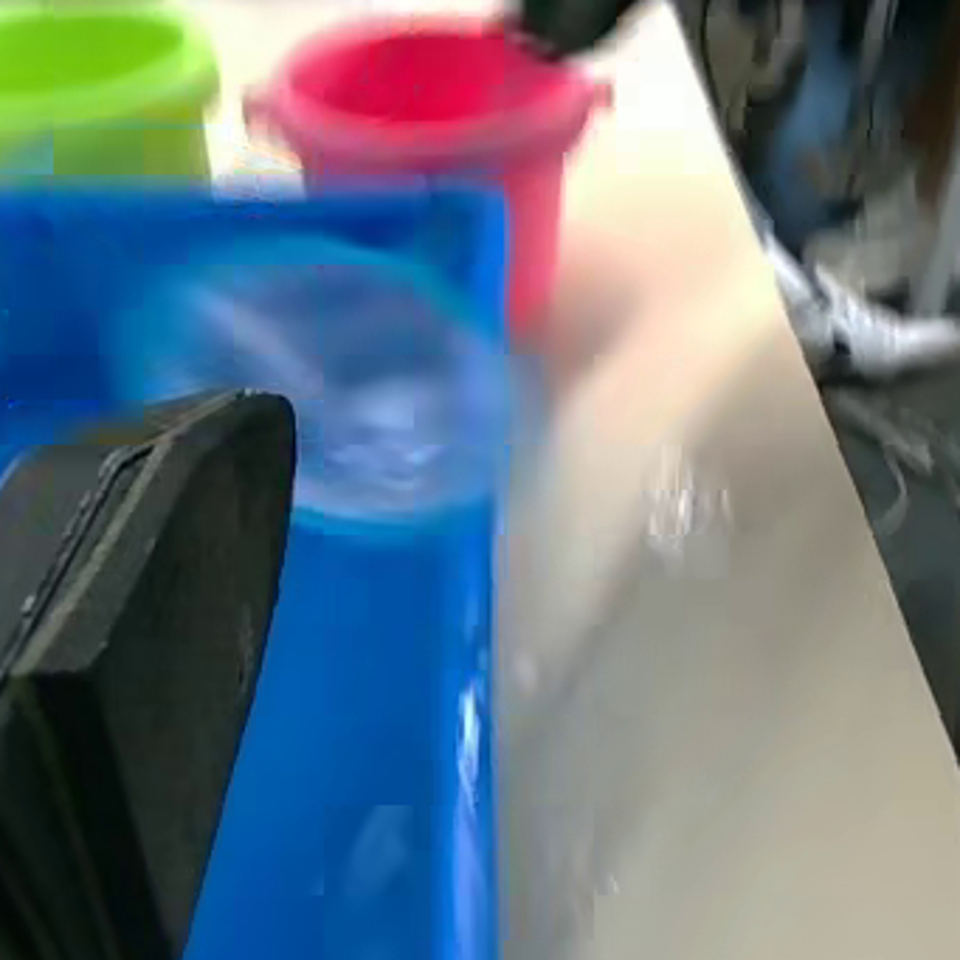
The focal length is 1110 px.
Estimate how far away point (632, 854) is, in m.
0.268
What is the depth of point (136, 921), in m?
0.067
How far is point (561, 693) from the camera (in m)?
0.305
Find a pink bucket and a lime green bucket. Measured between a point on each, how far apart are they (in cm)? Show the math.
Pink bucket: at (364, 88), depth ≈ 43.1 cm
Lime green bucket: at (77, 116), depth ≈ 37.9 cm
Difference in the image plane ≈ 9.3 cm
Depth difference = 43.1 - 37.9 = 5.2 cm
Distance = √(difference in the image plane² + depth difference²) = √(9.3² + 5.2²) = 10.7 cm
